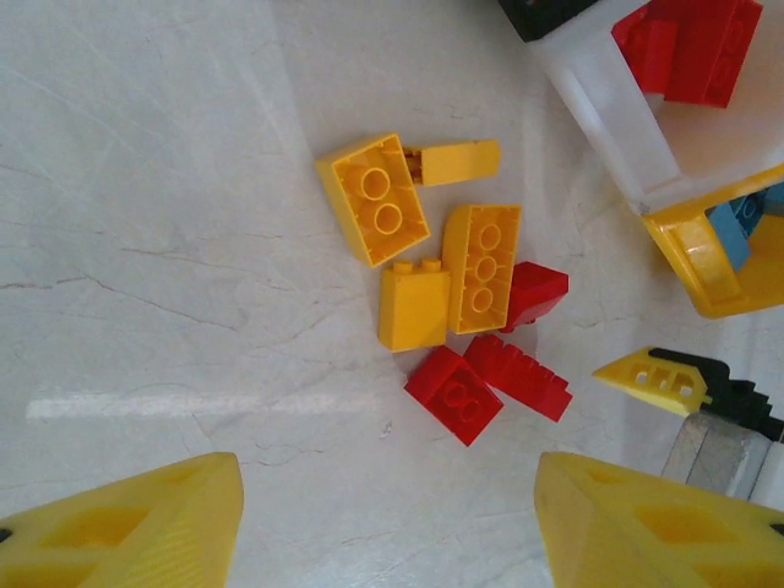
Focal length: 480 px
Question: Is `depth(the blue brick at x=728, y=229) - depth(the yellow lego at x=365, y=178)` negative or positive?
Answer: Positive

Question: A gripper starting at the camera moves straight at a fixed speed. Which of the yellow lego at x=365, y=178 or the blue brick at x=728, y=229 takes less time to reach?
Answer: The yellow lego

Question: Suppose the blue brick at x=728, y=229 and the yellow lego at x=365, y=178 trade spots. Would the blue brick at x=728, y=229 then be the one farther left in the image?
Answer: Yes

